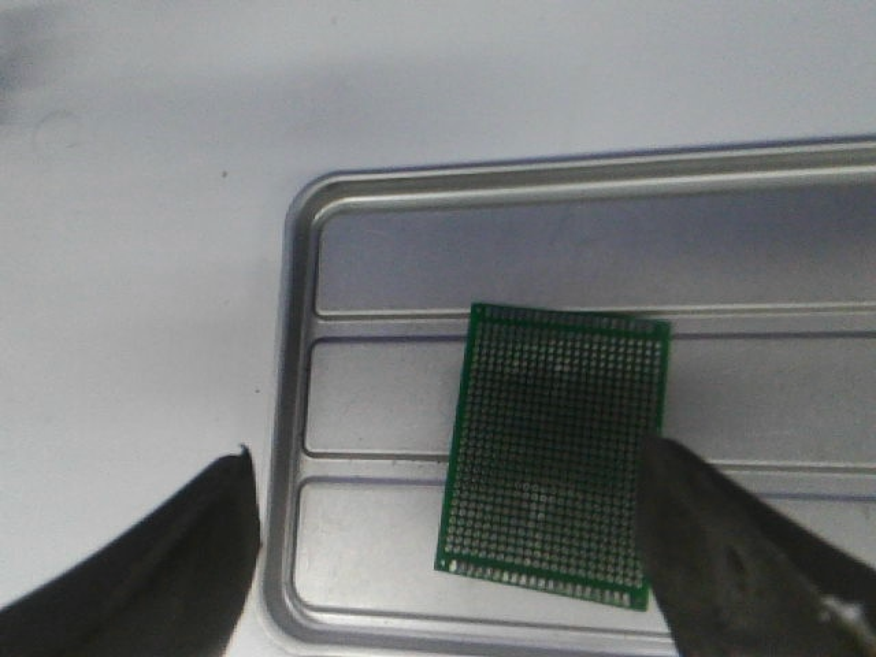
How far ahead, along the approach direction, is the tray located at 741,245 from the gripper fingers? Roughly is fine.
104 millimeters.
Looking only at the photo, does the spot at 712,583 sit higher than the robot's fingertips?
No.
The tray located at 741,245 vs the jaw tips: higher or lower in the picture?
In the picture, the tray located at 741,245 appears higher than the jaw tips.
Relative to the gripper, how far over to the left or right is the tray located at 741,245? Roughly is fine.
90 millimeters to the right, approximately.
